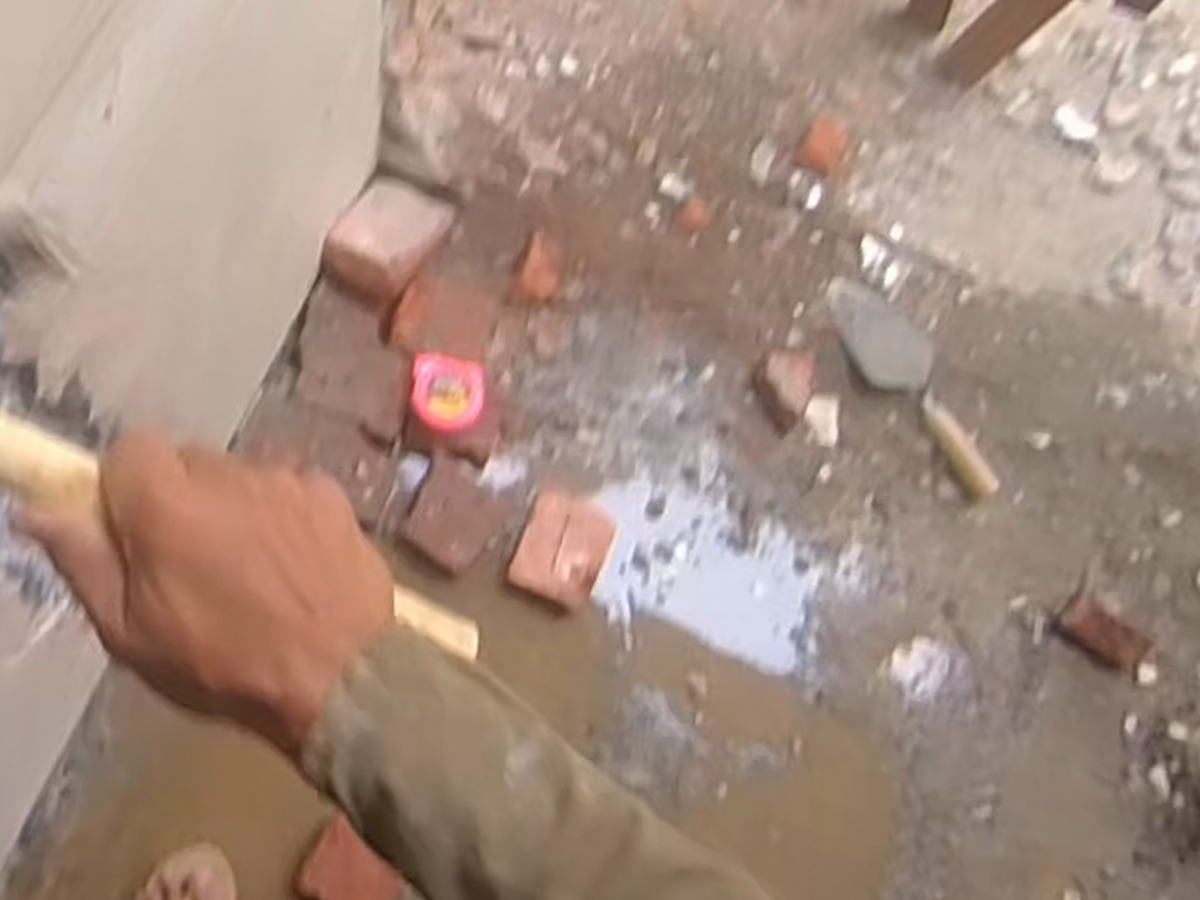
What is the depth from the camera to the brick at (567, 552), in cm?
143.5
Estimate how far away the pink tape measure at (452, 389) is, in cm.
144.5
